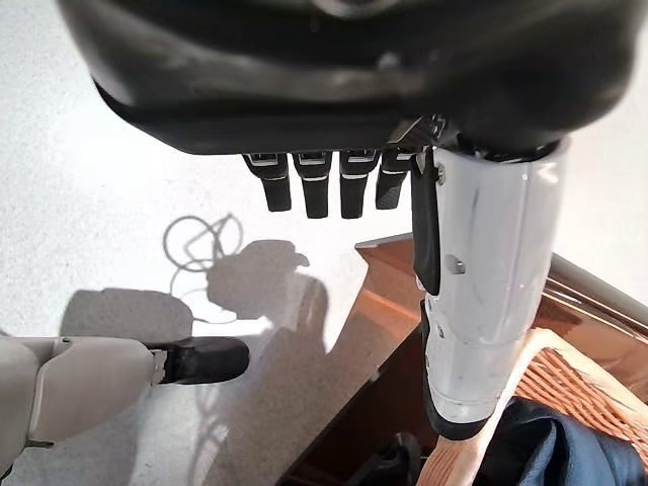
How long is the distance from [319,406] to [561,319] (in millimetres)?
381

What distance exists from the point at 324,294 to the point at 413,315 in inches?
7.17

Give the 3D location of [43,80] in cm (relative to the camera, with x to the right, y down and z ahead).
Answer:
(-47.0, -25.7, 52.3)

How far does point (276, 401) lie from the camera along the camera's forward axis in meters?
0.512

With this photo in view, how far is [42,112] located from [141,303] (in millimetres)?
344

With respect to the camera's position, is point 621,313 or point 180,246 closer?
point 621,313

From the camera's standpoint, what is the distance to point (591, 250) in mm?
762

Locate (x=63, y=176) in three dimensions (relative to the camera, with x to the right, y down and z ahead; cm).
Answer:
(-41.5, -9.5, 49.9)

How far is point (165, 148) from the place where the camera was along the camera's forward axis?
0.556 m

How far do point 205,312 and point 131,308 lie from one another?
4.08 inches

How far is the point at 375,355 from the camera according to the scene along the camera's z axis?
581 mm

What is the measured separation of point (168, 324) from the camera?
0.493 m

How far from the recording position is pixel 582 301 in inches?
10.79

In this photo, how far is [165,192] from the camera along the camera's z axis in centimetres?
53.7

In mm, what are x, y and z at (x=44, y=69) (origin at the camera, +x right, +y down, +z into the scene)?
(-473, -277, 527)

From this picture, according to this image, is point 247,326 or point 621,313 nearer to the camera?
point 621,313

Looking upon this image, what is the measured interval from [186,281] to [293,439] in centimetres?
29.8

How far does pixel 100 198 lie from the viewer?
50.7 cm

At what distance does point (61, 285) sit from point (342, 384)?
454 mm

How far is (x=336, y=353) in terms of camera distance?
560mm
